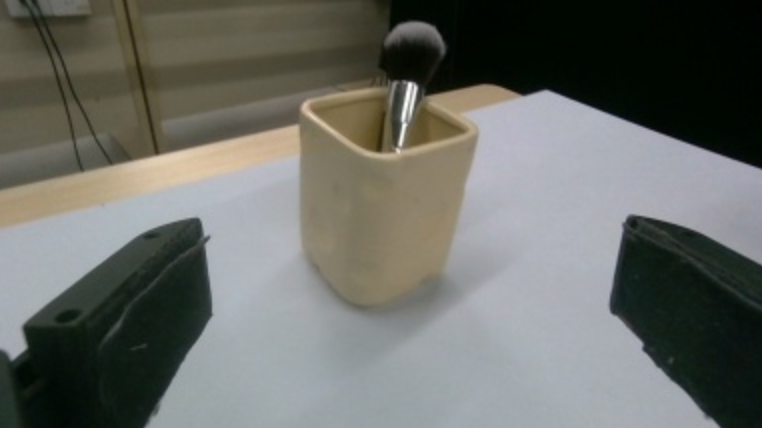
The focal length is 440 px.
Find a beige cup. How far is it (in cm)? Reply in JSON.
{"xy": [383, 199], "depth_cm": 21.6}
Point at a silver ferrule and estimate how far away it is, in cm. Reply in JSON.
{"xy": [405, 93], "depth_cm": 26.1}
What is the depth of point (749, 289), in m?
0.064
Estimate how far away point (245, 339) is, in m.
0.243
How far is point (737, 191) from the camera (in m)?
0.433
